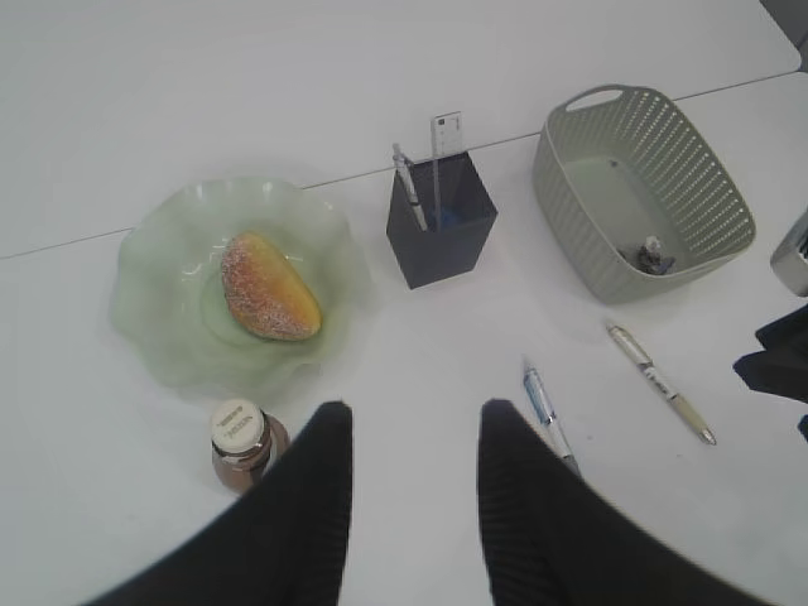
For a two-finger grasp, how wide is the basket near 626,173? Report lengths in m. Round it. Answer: 0.18 m
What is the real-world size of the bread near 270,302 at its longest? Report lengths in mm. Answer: 110 mm
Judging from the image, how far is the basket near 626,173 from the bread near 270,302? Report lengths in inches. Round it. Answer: 17 in
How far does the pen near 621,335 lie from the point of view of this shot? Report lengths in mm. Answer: 628 mm
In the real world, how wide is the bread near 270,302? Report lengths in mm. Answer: 68 mm
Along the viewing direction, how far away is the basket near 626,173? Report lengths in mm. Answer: 729 mm
